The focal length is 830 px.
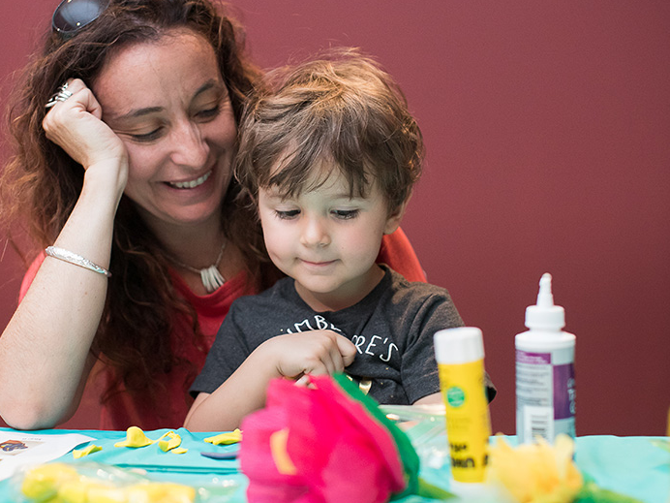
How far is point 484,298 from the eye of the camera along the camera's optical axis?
221 centimetres

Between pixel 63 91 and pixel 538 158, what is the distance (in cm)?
128

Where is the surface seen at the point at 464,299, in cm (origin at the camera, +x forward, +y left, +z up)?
(222, -34, -13)

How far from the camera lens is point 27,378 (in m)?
1.12

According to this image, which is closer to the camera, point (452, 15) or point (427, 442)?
point (427, 442)

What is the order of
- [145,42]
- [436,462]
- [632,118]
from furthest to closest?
[632,118] → [145,42] → [436,462]

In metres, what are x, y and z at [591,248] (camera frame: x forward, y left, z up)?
(2.18, -0.66, 0.01)

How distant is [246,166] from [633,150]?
4.23ft

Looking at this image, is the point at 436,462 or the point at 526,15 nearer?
the point at 436,462

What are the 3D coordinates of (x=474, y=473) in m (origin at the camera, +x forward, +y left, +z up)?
(0.73, -0.12, -0.20)

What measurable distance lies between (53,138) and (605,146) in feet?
4.63

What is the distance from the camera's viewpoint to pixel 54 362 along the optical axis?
3.77ft

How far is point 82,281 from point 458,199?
4.05ft

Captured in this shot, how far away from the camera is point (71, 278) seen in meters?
1.19

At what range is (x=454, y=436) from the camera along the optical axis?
2.43 feet

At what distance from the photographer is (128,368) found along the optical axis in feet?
4.69

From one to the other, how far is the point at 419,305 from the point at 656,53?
1284mm

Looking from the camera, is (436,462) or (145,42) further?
(145,42)

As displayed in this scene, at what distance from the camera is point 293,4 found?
222 centimetres

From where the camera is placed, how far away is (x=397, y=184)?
1.17 metres

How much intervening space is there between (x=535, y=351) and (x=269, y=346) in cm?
44

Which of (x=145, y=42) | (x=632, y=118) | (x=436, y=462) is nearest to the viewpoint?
(x=436, y=462)

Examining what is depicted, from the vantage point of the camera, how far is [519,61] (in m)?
2.17
